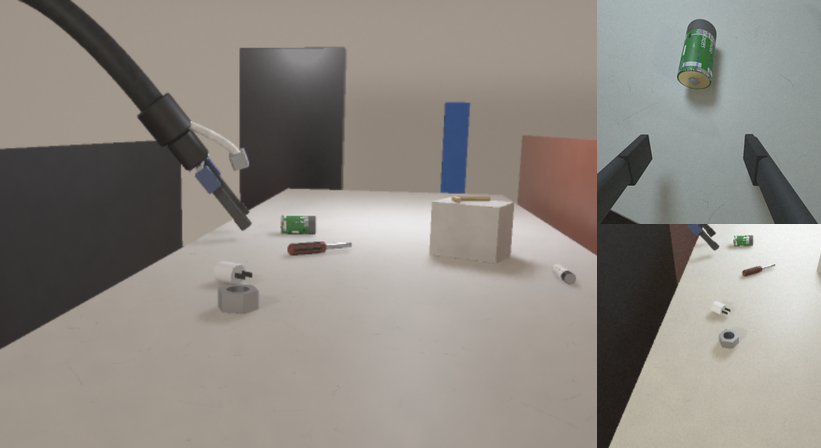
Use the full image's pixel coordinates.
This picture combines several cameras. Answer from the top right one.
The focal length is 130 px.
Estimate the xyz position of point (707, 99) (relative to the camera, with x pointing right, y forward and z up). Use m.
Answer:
(-0.002, 0.133, 0.013)

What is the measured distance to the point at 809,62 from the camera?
5.21 inches

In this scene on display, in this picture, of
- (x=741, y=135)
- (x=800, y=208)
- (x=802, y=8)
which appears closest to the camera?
(x=800, y=208)

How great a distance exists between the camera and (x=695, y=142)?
12.0 centimetres

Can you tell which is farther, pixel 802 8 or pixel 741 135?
pixel 802 8

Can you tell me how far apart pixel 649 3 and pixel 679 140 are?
8.90 inches

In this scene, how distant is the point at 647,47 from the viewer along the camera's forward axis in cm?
17.1

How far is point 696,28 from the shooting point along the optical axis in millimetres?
124

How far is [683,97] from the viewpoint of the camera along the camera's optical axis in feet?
0.45

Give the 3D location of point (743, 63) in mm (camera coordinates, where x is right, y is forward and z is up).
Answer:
(38, 143, 54)

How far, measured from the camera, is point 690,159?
4.54 inches

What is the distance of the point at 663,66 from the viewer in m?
0.16

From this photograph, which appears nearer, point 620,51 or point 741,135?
point 741,135

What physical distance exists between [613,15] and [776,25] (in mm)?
245

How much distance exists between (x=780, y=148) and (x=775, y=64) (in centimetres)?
8.6

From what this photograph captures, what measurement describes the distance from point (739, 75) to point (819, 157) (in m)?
0.10

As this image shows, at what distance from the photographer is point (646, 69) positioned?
0.520 feet
